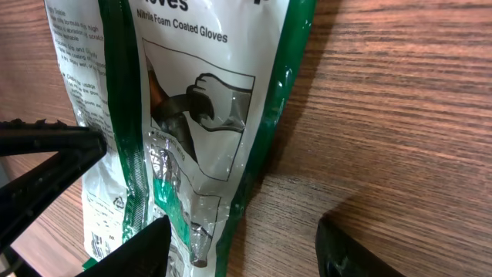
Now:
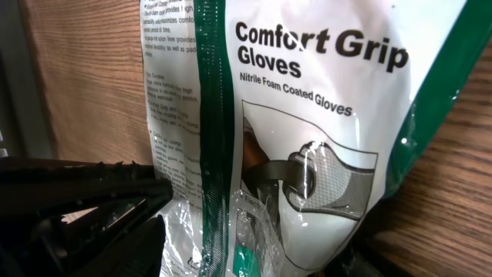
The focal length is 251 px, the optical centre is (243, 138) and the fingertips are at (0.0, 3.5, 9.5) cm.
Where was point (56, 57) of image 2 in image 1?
out of view
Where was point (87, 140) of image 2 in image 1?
[27, 110]
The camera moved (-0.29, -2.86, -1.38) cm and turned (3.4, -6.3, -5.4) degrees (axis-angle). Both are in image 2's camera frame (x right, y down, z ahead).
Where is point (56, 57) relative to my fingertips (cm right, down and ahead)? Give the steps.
In image 1: out of view, so can't triangulate
Depth: about 24.3 cm
Right of the camera: about -18.4 cm
Down from the camera: about -7.9 cm
Offset = (right, down, depth) - fingertips = (-18.4, -7.9, 24.3) - (0.0, 3.5, 9.5) = (-18.4, -11.4, 14.8) cm
Between the fingers? no
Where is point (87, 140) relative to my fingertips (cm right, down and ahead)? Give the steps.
In image 1: (27, 110)
Lens distortion: small
With the camera's turn undone = (27, 110) rotated by (-3.4, 6.3, 5.4) degrees = (75, 109)
Shift in y = 109 - 140 = -31 px
Pixels from centre = 109 - 138 = -29 px
Depth = (focal length * move down - pixels from centre * move ahead) / shift = (251 * (-2.86) - (-29) * (-1.38)) / (-31) = (-717.86 - 40.02) / (-31) = -757.88 / (-31) = 24.4 cm
Right of the camera: about -15.3 cm
Down from the camera: about 0.3 cm
Offset = (right, down, depth) - fingertips = (-15.3, 0.3, 24.4) - (0.0, 3.5, 9.5) = (-15.3, -3.2, 14.9) cm
Between the fingers? no
